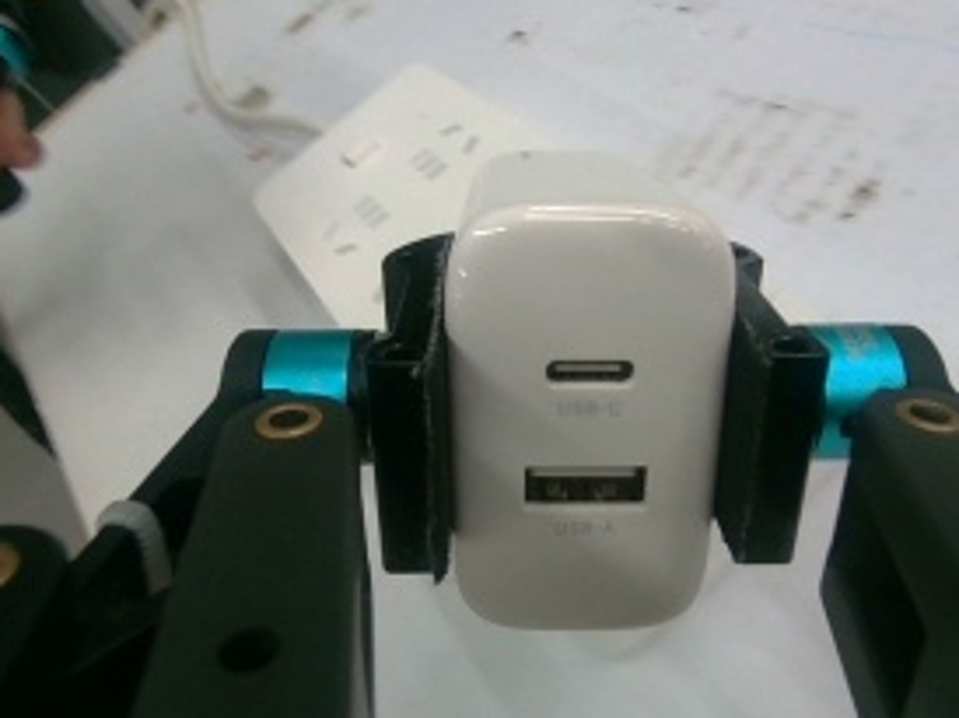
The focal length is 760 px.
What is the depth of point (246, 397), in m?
0.087
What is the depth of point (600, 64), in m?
0.300
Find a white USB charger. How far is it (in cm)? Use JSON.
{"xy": [589, 394], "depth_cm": 9.0}
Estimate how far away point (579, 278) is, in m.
0.086
